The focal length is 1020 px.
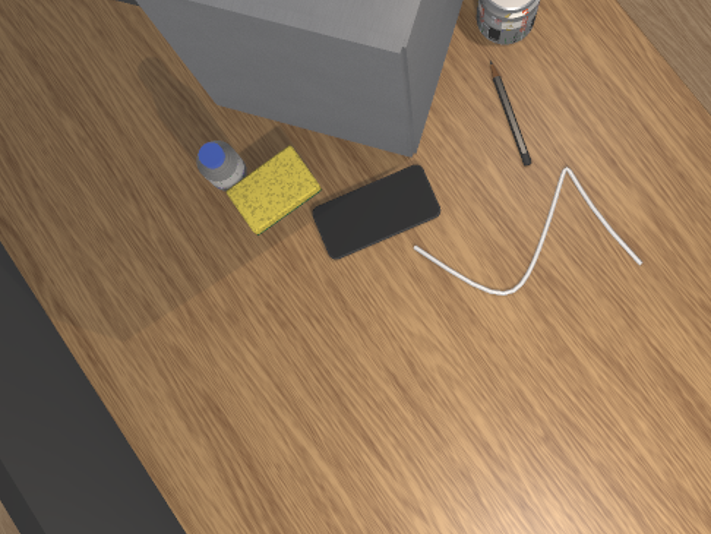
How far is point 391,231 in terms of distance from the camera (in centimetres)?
128.5

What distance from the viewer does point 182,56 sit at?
3.714 feet

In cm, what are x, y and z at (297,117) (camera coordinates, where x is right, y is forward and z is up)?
(-7.2, 126.8, 18.6)

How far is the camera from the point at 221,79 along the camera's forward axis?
3.894ft

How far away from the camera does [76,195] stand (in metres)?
1.333

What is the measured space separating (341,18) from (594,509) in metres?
0.673

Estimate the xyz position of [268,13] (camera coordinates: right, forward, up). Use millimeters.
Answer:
(-78, 915, 228)

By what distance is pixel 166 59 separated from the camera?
1346 millimetres

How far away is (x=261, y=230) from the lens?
1290 millimetres

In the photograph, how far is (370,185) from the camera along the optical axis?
1.294 meters

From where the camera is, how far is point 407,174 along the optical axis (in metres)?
1.292

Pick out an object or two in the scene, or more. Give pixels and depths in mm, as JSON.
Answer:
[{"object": "sponge", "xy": [274, 190], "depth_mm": 1282}, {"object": "pencil", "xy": [511, 116], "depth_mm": 1289}, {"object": "bottle", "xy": [221, 164], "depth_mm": 1229}]
